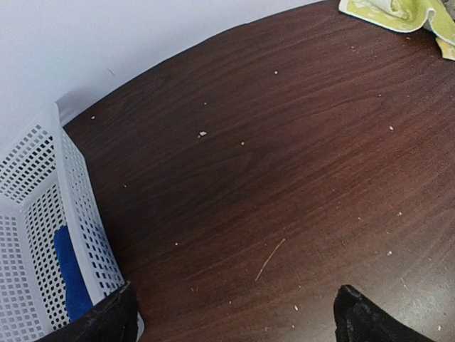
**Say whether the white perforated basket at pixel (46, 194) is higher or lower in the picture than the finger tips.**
Higher

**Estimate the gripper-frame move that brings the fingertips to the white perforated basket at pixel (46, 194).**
Left 320 mm, down 69 mm, forward 214 mm

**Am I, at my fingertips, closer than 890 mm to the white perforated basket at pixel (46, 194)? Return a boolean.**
True

